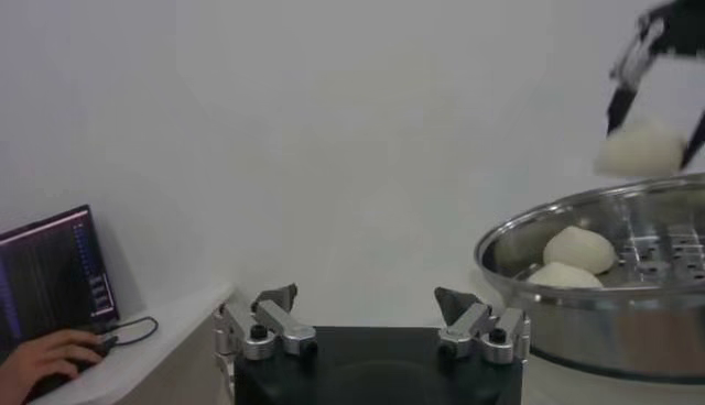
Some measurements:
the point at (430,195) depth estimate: 69.3 centimeters
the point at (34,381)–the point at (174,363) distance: 32.6 centimeters
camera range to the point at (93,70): 71.0 centimeters
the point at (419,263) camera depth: 71.4 centimeters
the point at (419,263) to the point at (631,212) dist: 35.6 centimeters
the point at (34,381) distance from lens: 48.0 centimeters
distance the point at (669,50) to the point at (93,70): 89.1 centimeters
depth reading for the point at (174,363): 78.5 centimeters
